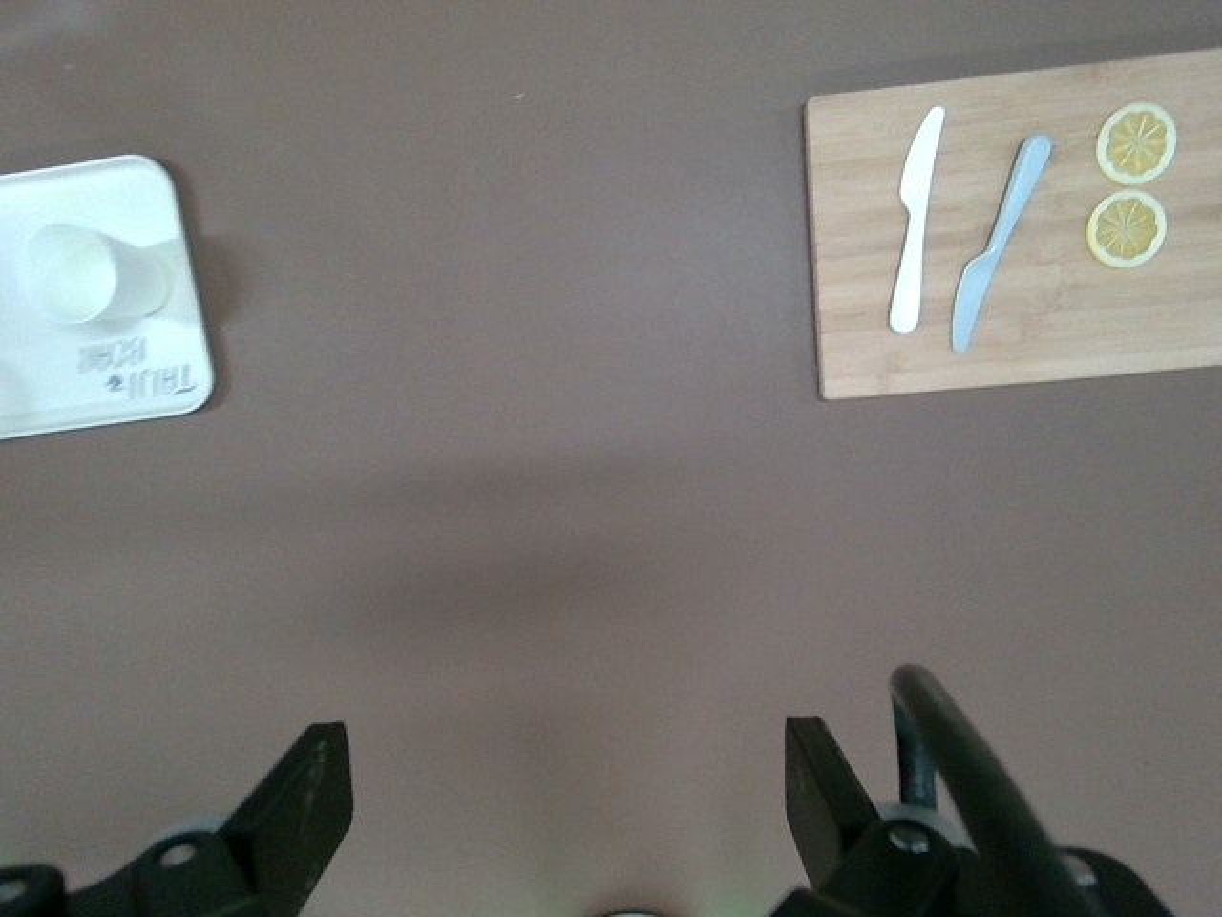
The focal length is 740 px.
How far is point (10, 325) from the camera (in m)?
0.655
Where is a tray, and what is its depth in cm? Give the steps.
Position in the image: (37, 394)
Edges: (74, 164), (110, 425)
Span in pixels = sqrt((110 - 74)^2 + (425 - 164)^2) = 263 px
Real span: about 22.5 cm
Distance = focal length * real span / span in pixels = 740 * 22.5 / 263 = 63.3 cm
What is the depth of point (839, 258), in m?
0.590
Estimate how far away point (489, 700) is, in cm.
67.8
